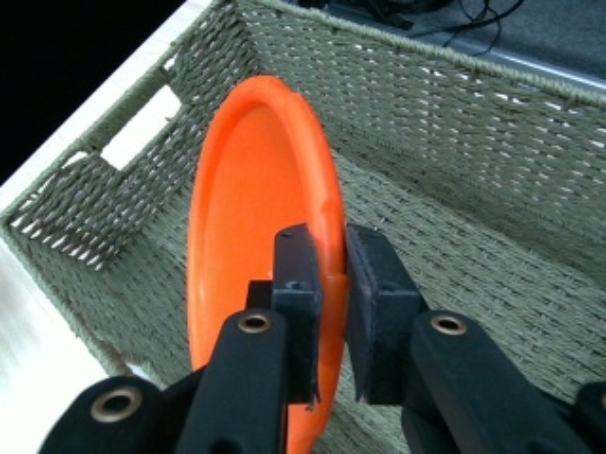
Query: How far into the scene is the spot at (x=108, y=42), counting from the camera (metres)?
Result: about 0.671 meters
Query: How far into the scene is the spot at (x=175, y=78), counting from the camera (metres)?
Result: about 0.335 meters
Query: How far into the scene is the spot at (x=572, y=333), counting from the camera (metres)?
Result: about 0.266 meters
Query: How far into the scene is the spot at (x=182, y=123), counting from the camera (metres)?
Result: about 0.363 meters
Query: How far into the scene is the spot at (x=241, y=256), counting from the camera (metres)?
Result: about 0.221 meters
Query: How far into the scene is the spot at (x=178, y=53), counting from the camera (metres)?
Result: about 0.327 meters
